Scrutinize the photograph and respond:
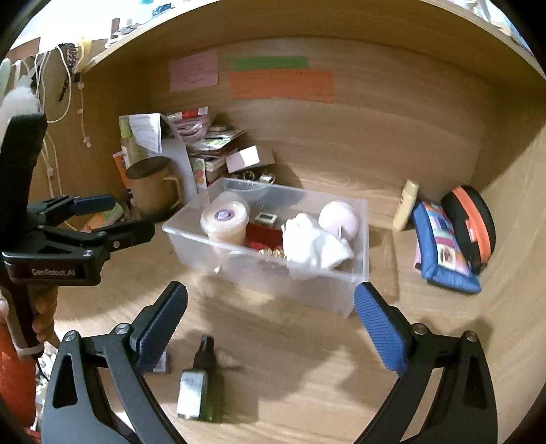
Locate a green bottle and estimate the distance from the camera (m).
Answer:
[198, 389], 0.130 m

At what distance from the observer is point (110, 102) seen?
320 millimetres

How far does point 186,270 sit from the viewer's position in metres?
0.292

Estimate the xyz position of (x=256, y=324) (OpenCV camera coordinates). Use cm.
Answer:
(-1.5, 11.3, 22.7)

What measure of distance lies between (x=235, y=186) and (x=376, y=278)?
28.0cm

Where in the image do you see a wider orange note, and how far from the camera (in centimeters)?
(281, 84), 33.2 centimeters

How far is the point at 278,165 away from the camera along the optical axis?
0.432 m

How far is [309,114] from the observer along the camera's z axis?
1.146 feet

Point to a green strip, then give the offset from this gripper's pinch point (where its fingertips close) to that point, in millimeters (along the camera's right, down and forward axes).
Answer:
[270,62], offset (2, -346, 179)

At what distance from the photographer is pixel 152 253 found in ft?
1.040

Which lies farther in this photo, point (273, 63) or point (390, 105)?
point (273, 63)

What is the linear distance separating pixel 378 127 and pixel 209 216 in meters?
0.327

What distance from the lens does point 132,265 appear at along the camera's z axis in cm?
29.4

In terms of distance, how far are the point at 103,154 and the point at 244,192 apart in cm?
35.3

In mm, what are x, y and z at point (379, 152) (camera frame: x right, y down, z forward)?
(206, -139, 338)

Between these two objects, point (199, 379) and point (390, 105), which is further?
point (390, 105)

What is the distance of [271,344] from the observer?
8.12 inches

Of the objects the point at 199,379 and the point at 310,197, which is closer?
the point at 199,379

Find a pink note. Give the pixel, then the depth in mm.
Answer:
(194, 70), 358 mm

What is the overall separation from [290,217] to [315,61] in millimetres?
294

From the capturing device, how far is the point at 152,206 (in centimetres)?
36.0

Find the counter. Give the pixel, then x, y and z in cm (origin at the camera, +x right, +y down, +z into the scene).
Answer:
(307,359), at (4.1, 14.0, 19.1)

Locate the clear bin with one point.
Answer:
(355,219)
